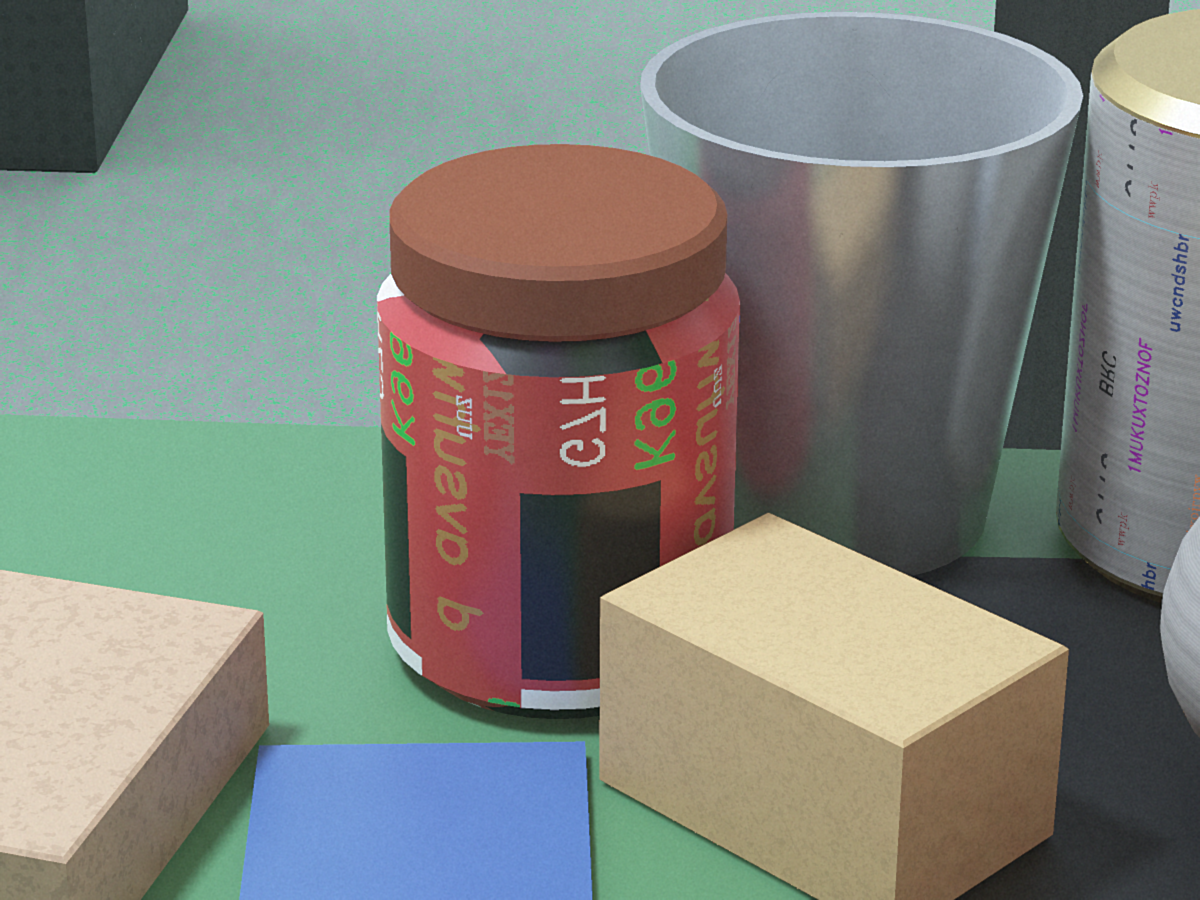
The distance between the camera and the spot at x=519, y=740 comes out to 59.8cm.
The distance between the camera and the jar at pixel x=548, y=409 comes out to 56.7cm.
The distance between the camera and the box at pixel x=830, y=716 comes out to 53.1cm.
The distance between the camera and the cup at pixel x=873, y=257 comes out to 60.7cm.
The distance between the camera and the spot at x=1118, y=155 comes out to 61.2cm.
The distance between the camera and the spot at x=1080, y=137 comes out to 201.9cm.
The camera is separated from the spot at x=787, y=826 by 54.9cm.
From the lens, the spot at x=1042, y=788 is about 56.0cm away.
